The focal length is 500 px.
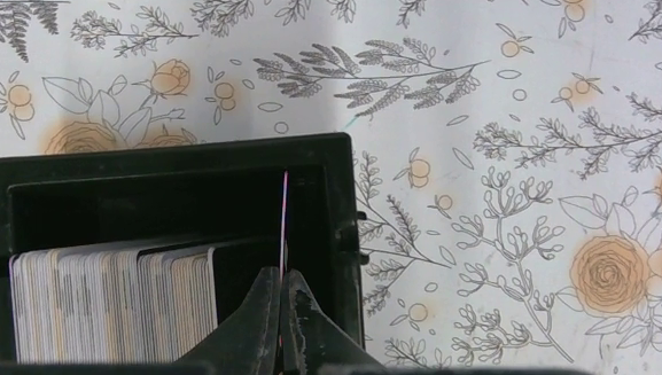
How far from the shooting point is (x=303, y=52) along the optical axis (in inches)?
9.51

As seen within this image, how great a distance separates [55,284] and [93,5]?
14.7 cm

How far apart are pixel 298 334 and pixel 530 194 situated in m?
0.192

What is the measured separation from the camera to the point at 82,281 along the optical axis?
14.8 centimetres

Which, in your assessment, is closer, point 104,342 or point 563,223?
point 104,342

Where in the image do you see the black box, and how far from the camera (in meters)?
[161,157], 0.155 meters

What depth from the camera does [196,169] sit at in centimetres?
15.6

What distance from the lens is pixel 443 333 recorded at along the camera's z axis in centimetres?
24.2

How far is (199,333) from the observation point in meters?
0.151

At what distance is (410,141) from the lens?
0.245 metres

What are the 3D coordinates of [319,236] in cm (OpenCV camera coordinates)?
(-0.4, 1.6, 16.4)

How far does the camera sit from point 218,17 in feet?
0.779

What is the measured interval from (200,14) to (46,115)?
0.286ft

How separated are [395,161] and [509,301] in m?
0.088

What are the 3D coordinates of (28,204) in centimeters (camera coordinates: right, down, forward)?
(-10.0, 0.5, 15.4)

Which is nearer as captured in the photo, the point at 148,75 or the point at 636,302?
the point at 148,75

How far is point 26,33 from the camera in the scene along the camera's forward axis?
226 mm
